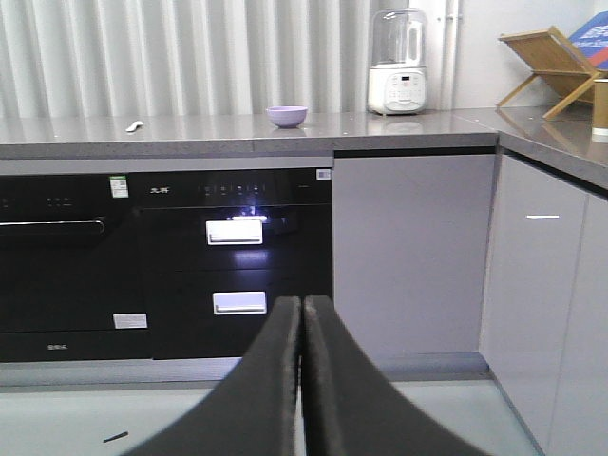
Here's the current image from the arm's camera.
* **the white blender located at 397,62 observed depth:** 1.74 metres
* **farther item, the point at 327,391 vs the wooden rack located at 545,58:** the wooden rack located at 545,58
* **the point at 509,66/the point at 149,235 closer to camera:** the point at 149,235
* **depth of the point at 25,328:** 1.50 metres
